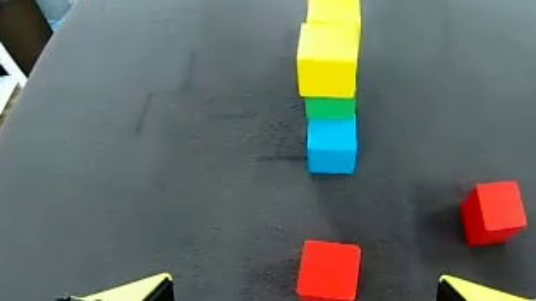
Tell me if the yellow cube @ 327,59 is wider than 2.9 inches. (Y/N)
N
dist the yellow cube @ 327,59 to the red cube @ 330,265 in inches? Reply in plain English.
Taking depth into account, the yellow cube @ 327,59 and the red cube @ 330,265 are 4.1 inches apart.
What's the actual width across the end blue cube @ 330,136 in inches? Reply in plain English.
The estimated width of the end blue cube @ 330,136 is 1.1 inches.
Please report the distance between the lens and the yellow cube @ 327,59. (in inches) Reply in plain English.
The yellow cube @ 327,59 has a depth from the camera of 7.0 inches.
